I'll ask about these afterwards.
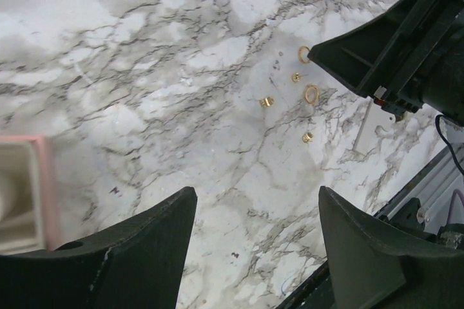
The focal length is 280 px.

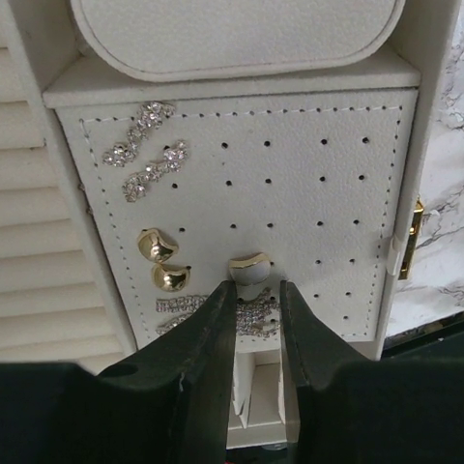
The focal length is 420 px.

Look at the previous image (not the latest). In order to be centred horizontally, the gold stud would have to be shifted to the left.
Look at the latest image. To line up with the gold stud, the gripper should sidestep left.
